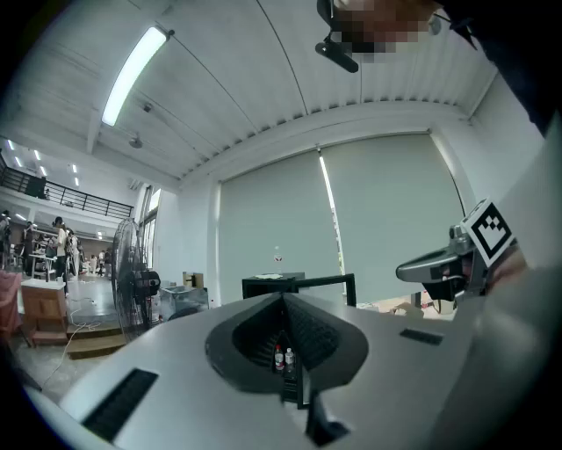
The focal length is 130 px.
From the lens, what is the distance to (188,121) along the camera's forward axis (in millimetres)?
1405

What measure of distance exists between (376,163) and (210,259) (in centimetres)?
275.1

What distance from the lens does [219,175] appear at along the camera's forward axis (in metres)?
2.336

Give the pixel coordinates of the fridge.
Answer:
(273,286)

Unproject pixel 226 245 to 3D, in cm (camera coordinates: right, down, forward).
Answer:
(-86.1, 33.8, 203.7)

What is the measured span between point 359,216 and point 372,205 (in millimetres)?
213

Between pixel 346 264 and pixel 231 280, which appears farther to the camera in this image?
pixel 231 280

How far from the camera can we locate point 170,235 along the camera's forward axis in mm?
2511

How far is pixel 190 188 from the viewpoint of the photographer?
253.4 cm

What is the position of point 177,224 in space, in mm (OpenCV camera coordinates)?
(-2227, -3, 2460)

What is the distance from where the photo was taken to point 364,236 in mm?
1325

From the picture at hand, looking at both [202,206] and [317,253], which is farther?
[202,206]

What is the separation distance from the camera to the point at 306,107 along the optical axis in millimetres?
1460

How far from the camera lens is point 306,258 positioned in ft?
5.006

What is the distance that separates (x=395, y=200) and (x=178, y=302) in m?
2.882

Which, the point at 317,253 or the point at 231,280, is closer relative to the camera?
the point at 317,253

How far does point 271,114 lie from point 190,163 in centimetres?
188.7

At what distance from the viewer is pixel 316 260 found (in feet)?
4.842
